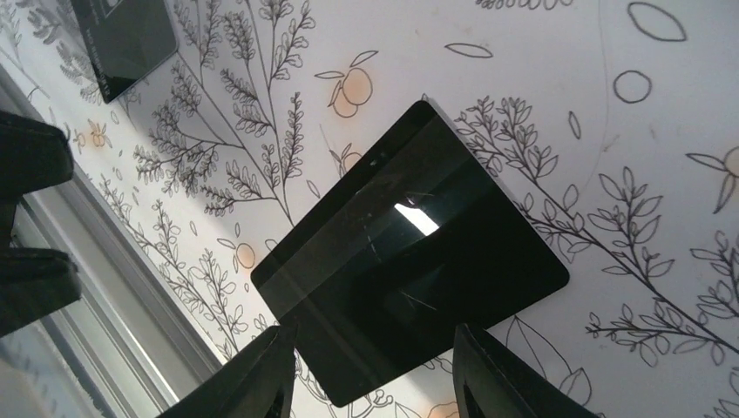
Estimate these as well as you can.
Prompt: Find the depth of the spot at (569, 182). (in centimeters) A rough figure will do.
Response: The depth is 8 cm.

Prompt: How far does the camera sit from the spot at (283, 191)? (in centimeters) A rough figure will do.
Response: 12 cm or so.

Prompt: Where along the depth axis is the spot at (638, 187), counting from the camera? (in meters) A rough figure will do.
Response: Depth: 0.07 m.

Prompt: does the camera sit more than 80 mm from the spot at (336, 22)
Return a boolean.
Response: true

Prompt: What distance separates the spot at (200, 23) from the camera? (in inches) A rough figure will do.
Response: About 5 in.

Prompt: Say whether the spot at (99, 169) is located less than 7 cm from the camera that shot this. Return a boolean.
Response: false

